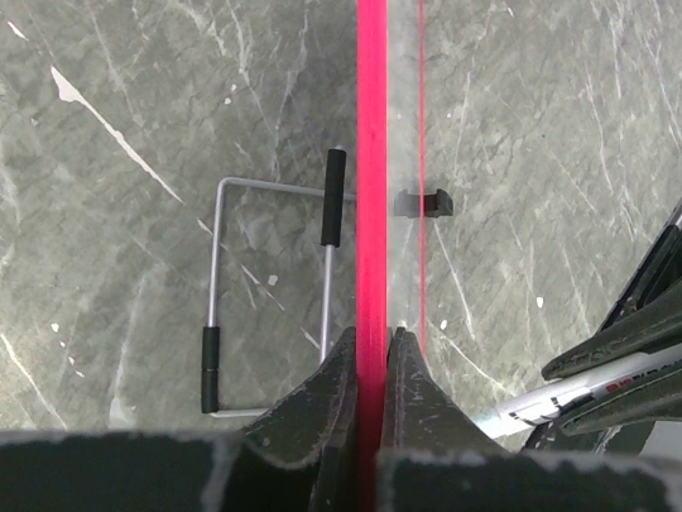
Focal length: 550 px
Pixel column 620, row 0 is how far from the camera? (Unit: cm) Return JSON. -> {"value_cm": 55.6}
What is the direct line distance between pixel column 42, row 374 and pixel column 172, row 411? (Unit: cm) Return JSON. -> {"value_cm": 7.3}
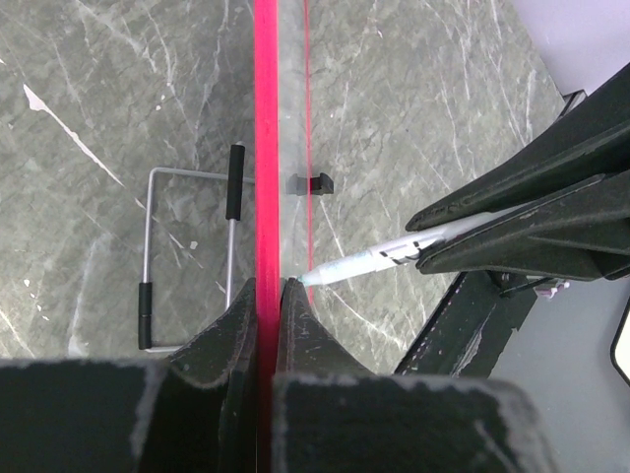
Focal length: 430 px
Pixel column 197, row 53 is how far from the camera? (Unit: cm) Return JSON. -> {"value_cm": 38.0}
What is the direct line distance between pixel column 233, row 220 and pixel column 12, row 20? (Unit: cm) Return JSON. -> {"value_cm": 22.7}
